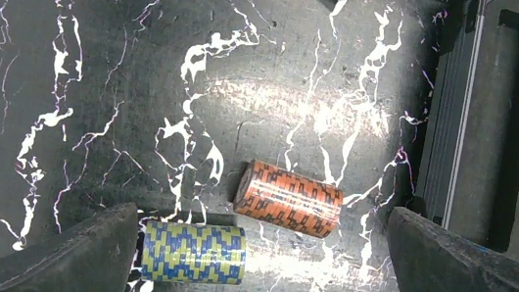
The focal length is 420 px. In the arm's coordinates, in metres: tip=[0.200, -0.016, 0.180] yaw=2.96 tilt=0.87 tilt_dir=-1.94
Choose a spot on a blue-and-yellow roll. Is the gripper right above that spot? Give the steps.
Blue-and-yellow roll: pixel (193, 254)
Going straight down, the gripper lands at: (214, 180)
Gap right in the image ≈ -0.018 m
Gap up in the image ≈ -0.044 m
Image right, in the arm's axes = (cos(yaw), sin(yaw)) = (cos(2.96), sin(2.96)) = (-0.984, 0.181)
Image up, in the arm's axes = (-sin(yaw), cos(yaw)) = (-0.181, -0.984)
Move = gap right × image right + gap up × image up = -0.018 × (-0.984, 0.181) + (-0.044) × (-0.181, -0.984) = (0.026, 0.040) m
Goal = tip + move = (0.200, -0.016) + (0.026, 0.040) = (0.226, 0.024) m
Distance to move = √(0.026² + 0.040²) = 0.048 m
Lined up (within 0.02 m)? 0.048 ≥ 0.02, so no
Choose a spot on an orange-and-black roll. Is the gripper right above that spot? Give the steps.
Orange-and-black roll: pixel (282, 198)
Going straight down, the gripper lands at: (214, 180)
Gap right in the image ≈ 0.041 m
Gap up in the image ≈ -0.010 m
Image right, in the arm's axes = (cos(yaw), sin(yaw)) = (cos(2.96), sin(2.96)) = (-0.984, 0.181)
Image up, in the arm's axes = (-sin(yaw), cos(yaw)) = (-0.181, -0.984)
Move = gap right × image right + gap up × image up = 0.041 × (-0.984, 0.181) + (-0.010) × (-0.181, -0.984) = (-0.039, 0.017) m
Goal = tip + move = (0.200, -0.016) + (-0.039, 0.017) = (0.161, 0.001) m
Distance to move = √((-0.039)² + 0.017²) = 0.043 m
Lined up (within 0.02 m)? 0.043 ≥ 0.02, so no
